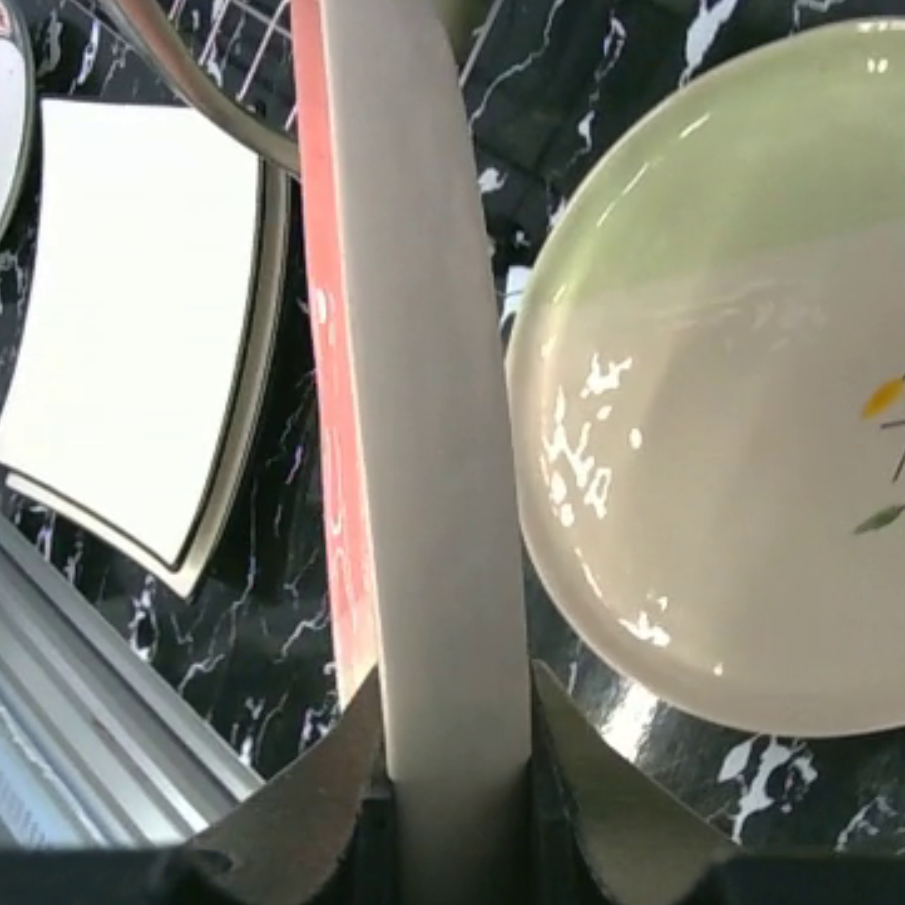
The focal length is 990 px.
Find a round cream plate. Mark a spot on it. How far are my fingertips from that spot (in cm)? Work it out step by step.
Where the fingertips would meet: pixel (464, 683), depth: about 14.9 cm
Round cream plate: pixel (863, 337), depth: about 28.6 cm
Ahead = object depth - fingertip depth = 28.6 - 14.9 = 13.7 cm
Right of the fingertips: about 11.5 cm
Down from the fingertips: about -8.3 cm
Total distance = sqrt(ahead^2 + right^2 + down^2) = sqrt(13.7^2 + 11.5^2 + (-8.3)^2) = 19.7 cm
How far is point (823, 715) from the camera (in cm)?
28.8
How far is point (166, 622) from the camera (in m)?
0.524
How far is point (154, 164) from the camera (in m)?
0.481
